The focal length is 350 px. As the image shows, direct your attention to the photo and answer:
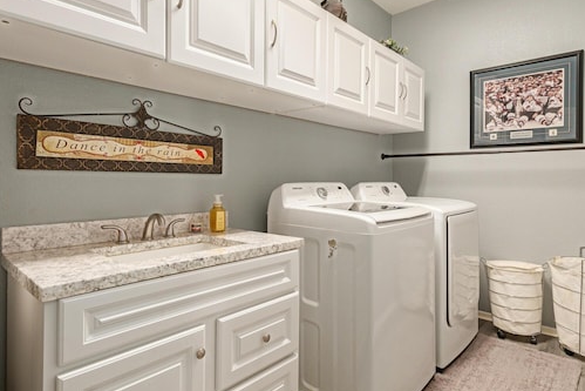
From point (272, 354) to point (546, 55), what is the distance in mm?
2867

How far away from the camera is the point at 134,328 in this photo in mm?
996

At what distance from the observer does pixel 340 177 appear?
2.74 meters

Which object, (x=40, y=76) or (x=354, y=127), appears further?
(x=354, y=127)

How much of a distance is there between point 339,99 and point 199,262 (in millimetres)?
1298

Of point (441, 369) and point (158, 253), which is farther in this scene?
point (441, 369)

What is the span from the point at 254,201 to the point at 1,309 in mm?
1218

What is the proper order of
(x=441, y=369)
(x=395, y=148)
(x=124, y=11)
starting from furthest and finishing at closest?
(x=395, y=148) → (x=441, y=369) → (x=124, y=11)

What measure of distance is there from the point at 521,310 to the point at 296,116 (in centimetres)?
209

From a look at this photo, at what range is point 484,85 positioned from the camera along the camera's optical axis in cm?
286

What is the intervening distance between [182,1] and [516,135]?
265cm

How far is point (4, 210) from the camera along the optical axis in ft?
4.03

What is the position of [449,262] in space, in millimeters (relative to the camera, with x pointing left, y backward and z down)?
(-957, -2150, 402)

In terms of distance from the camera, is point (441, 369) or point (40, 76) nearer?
point (40, 76)

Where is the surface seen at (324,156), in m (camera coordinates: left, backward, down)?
(-0.24, -2.58, -0.29)

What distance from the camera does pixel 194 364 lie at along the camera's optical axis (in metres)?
1.14

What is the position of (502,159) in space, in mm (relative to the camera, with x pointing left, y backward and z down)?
(-1700, -2817, -300)

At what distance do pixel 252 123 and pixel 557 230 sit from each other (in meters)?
2.38

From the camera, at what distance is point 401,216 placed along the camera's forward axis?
1728mm

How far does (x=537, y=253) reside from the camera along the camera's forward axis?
2710 mm

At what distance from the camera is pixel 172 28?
4.00 feet

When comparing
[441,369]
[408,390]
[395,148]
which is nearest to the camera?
[408,390]

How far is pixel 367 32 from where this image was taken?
302cm
